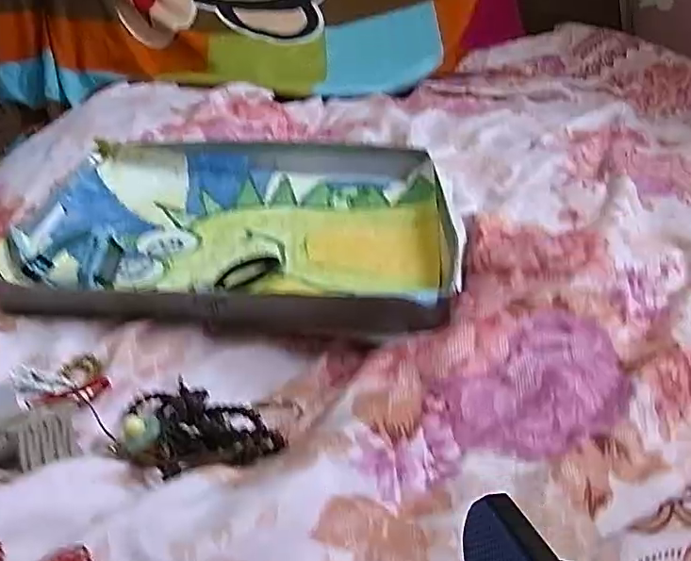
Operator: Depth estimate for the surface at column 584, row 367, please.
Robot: 32.7 cm
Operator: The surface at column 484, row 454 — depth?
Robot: 27.8 cm
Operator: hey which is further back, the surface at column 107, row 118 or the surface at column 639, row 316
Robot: the surface at column 107, row 118
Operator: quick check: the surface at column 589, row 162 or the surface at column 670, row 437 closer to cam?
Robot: the surface at column 670, row 437
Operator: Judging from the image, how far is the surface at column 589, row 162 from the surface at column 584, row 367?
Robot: 49.2 cm
